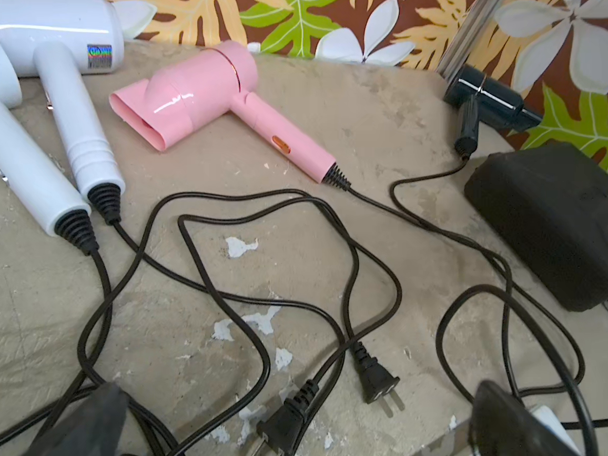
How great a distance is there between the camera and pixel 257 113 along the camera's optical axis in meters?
0.386

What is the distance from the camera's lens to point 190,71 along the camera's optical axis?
0.346 m

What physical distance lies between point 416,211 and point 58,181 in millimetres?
363

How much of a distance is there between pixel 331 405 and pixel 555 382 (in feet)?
0.761

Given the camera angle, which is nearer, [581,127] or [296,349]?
[296,349]

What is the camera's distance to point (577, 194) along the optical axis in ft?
1.474

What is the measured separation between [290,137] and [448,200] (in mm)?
228

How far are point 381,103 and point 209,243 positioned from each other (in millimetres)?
392

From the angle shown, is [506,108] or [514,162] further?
[506,108]

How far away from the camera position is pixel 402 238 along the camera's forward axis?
1.297ft

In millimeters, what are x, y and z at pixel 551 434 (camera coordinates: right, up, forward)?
(52, -41, 78)

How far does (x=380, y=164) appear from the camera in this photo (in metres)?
0.468

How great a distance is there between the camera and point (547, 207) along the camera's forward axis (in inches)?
16.01

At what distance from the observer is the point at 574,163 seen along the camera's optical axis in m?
0.504

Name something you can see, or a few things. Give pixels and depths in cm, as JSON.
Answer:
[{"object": "loose plug", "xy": [374, 379], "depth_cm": 27.2}]

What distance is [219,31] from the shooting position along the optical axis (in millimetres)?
539

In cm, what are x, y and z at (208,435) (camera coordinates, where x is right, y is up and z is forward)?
(-6.0, -12.2, 23.1)
